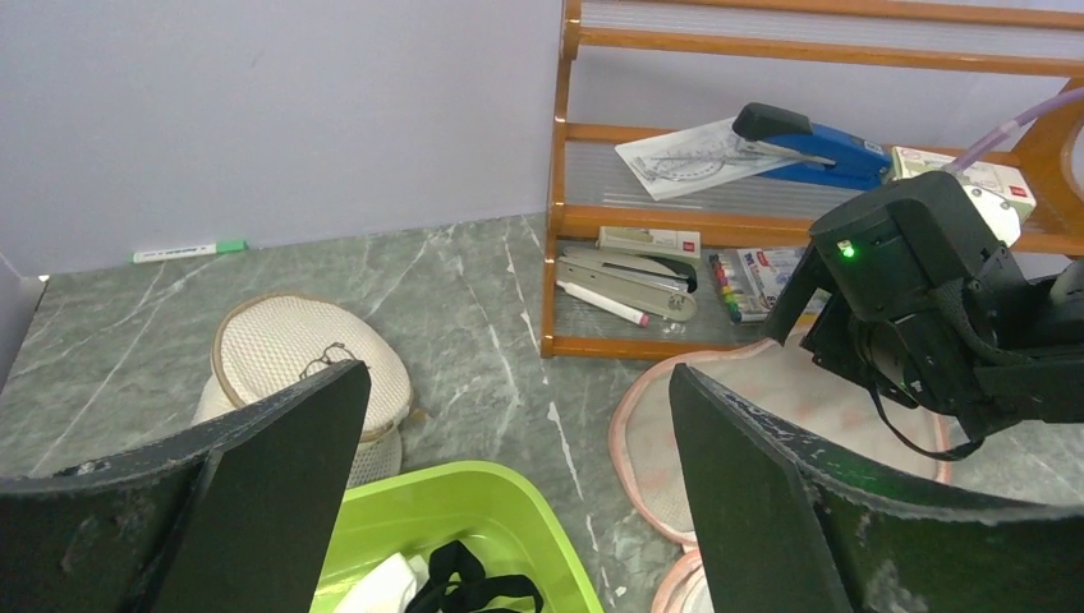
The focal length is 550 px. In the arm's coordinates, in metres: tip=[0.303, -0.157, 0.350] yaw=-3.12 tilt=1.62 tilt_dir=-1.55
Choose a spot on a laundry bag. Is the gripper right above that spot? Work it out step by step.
Laundry bag: at (288, 332)
Where the gripper would land: below the picture
Error right in the picture ≈ -0.188 m
Error up in the picture ≈ 0.194 m
Picture right, in the arm's axes = (cos(yaw), sin(yaw)) = (cos(-3.12), sin(-3.12)) = (-1.000, -0.022)
Picture up, in the arm's axes = (-sin(yaw), cos(yaw)) = (0.022, -1.000)
Move = error right × picture right + error up × picture up = -0.188 × (-1.000, -0.022) + 0.194 × (0.022, -1.000) = (0.192, -0.190) m
Goal = tip + move = (0.303, -0.157) + (0.192, -0.190) = (0.495, -0.347) m
Length of the move = √(0.192² + (-0.190)²) = 0.270 m
Lined up (within 0.02 m)? 0.270 ≥ 0.02, so no
